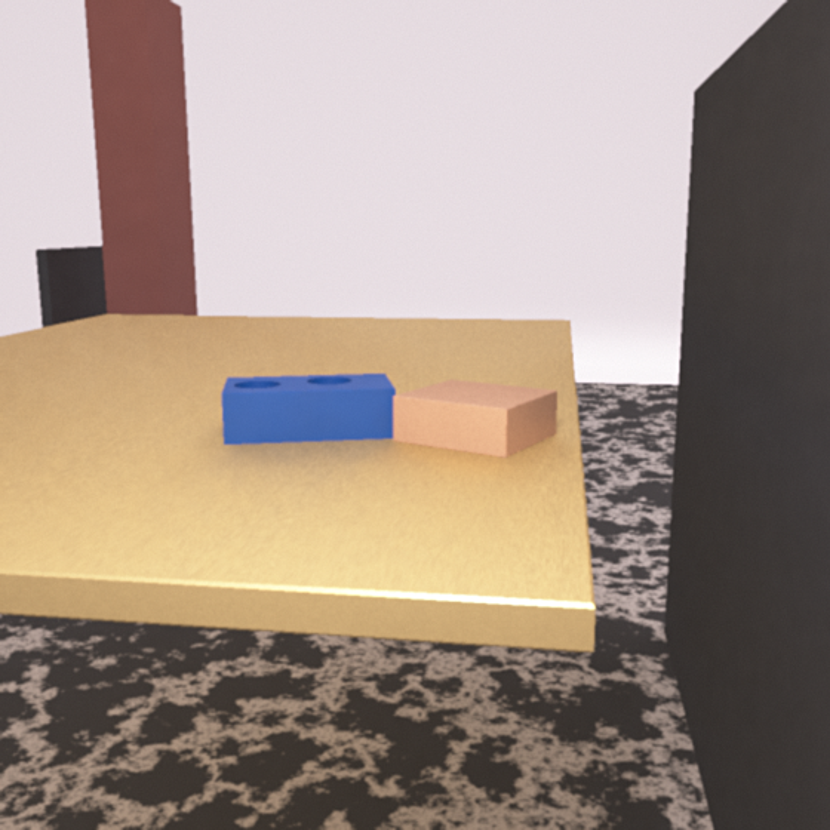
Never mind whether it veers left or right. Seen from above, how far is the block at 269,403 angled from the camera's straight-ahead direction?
82°

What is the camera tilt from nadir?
78°

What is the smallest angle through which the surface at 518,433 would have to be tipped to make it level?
90°

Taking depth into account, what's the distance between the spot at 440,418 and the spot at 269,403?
168 mm

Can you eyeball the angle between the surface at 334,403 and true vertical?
0°

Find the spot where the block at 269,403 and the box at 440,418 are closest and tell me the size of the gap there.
5 mm

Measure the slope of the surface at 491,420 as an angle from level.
90°

